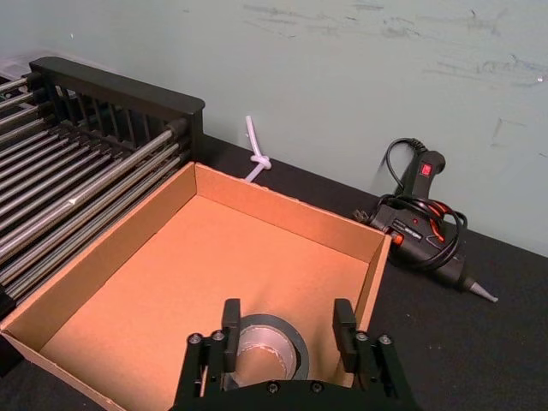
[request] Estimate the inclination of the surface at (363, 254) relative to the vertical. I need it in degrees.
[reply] 6
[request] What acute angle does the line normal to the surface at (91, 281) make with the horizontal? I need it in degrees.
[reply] 2
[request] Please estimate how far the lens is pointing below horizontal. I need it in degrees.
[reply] 41
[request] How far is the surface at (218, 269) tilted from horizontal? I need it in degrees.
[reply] 0
